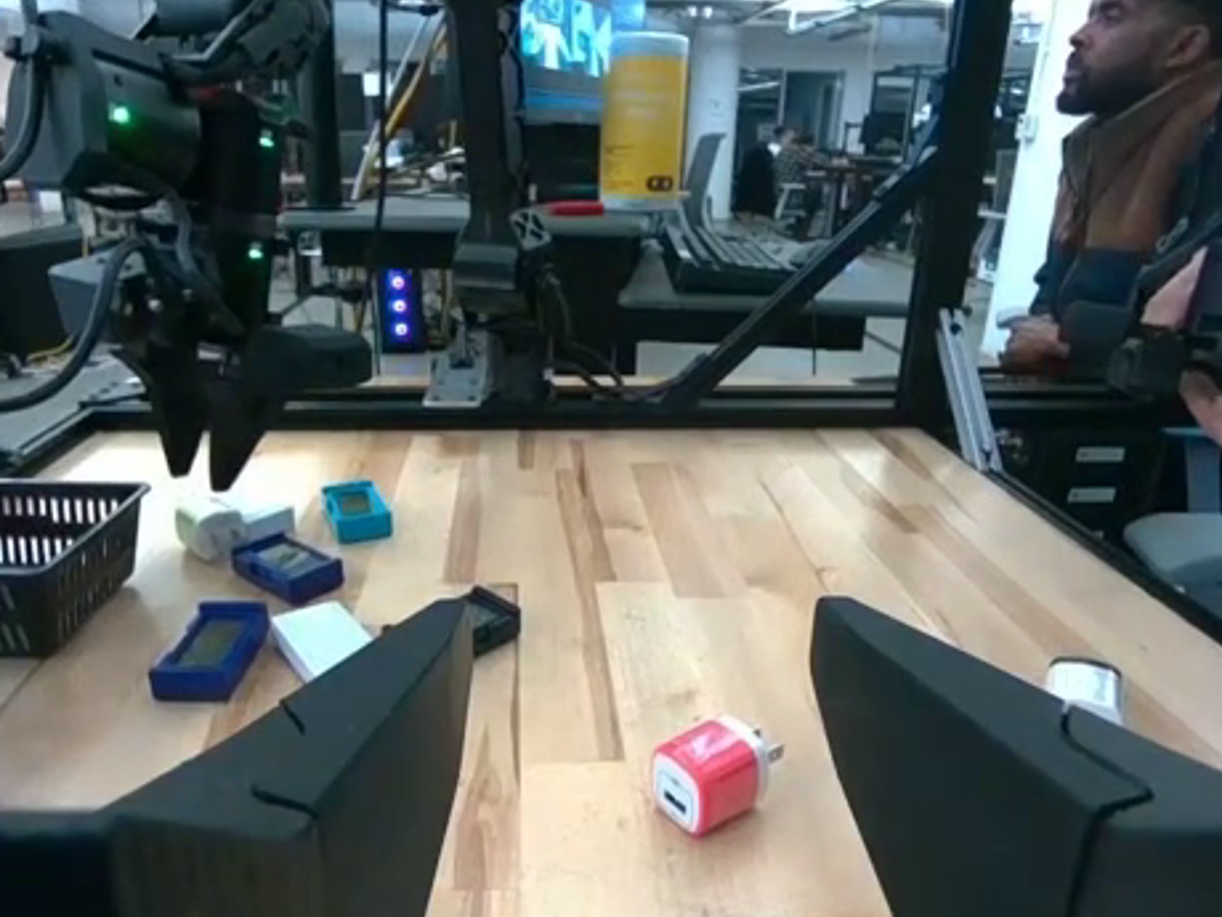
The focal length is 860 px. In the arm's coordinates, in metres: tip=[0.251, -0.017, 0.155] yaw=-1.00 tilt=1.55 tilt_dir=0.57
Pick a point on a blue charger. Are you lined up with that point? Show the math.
Blue charger: pixel (197, 673)
Going straight down, the gripper lands: below the image
Error right in the image: about -0.176 m
Error up in the image: about 0.229 m
Image right, in the arm's axes = (cos(yaw), sin(yaw)) = (cos(-1.00), sin(-1.00)) = (0.540, -0.841)
Image up, in the arm's axes = (-sin(yaw), cos(yaw)) = (0.841, 0.540)
Move = error right * image right + error up * image up = -0.176 * (0.540, -0.841) + 0.229 * (0.841, 0.540) = (0.098, 0.272) m
Goal = tip + move = (0.251, -0.017) + (0.098, 0.272) = (0.349, 0.255) m
Distance to move = sqrt(0.098^2 + 0.272^2) = 0.289 m
Lined up (within 0.02 m)? 0.289 >= 0.02, so no
